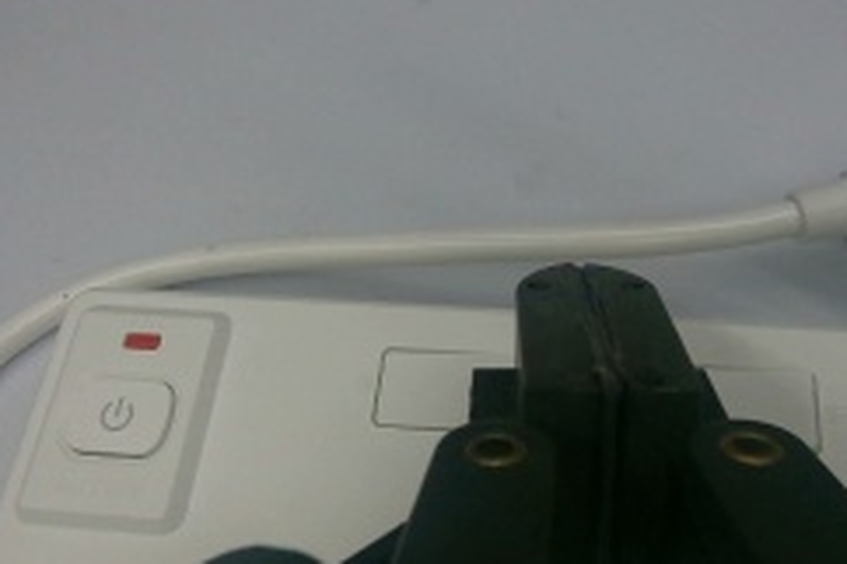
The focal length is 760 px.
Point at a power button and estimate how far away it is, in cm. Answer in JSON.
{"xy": [120, 411], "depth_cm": 13.0}
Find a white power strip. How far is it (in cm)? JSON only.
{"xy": [239, 422], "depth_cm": 13.0}
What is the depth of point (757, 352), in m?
0.129
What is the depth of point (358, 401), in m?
0.130
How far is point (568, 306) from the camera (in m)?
0.093
